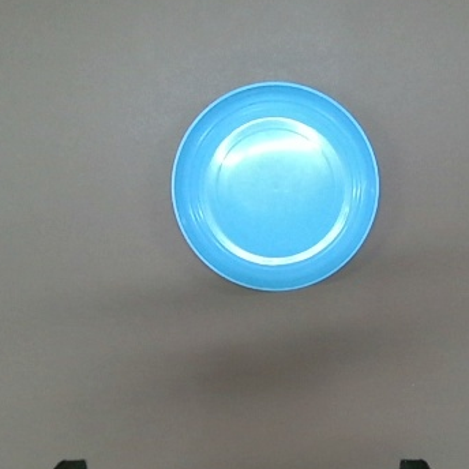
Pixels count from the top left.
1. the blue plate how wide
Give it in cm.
19.6
